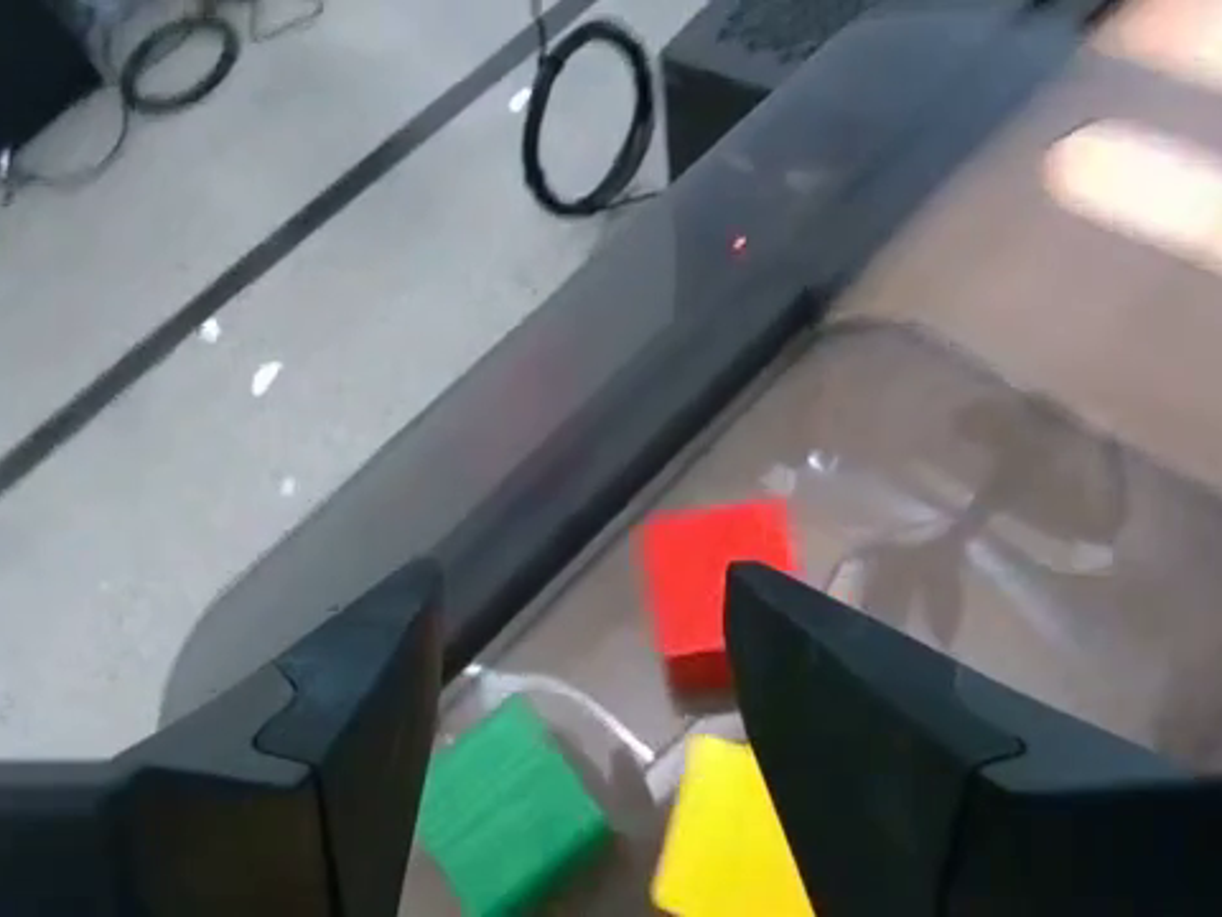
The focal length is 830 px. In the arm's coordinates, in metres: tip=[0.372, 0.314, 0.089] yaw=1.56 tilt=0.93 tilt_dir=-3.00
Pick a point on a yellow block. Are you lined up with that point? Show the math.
Yellow block: at (729, 829)
Where the gripper would land if lowered straight down: (635, 758)
Offset right in the picture ~ 0.017 m
Offset up in the picture ~ -0.020 m
Picture right, in the arm's axes = (cos(yaw), sin(yaw)) = (cos(1.56), sin(1.56)) = (0.011, 1.000)
Picture up, in the arm's axes = (-sin(yaw), cos(yaw)) = (-1.000, 0.011)
Move = offset right * picture right + offset up * picture up = 0.017 * (0.011, 1.000) + (-0.020) * (-1.000, 0.011) = (0.020, 0.017) m
New position = tip + move = (0.372, 0.314) + (0.020, 0.017) = (0.392, 0.331) m
Length of the move = sqrt(0.020**2 + 0.017**2) = 0.026 m
Lined up (within 0.02 m)? 0.026 >= 0.02, so no
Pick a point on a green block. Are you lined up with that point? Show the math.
Green block: at (507, 790)
Where the gripper would land if lowered straight down: (635, 758)
Offset right in the picture ~ -0.021 m
Offset up in the picture ~ -0.012 m
Picture right, in the arm's axes = (cos(yaw), sin(yaw)) = (cos(1.56), sin(1.56)) = (0.011, 1.000)
Picture up, in the arm's axes = (-sin(yaw), cos(yaw)) = (-1.000, 0.011)
Move = offset right * picture right + offset up * picture up = -0.021 * (0.011, 1.000) + (-0.012) * (-1.000, 0.011) = (0.012, -0.021) m
New position = tip + move = (0.372, 0.314) + (0.012, -0.021) = (0.384, 0.293) m
Length of the move = sqrt(0.012**2 + (-0.021)**2) = 0.024 m
Lined up (within 0.02 m)? 0.024 >= 0.02, so no
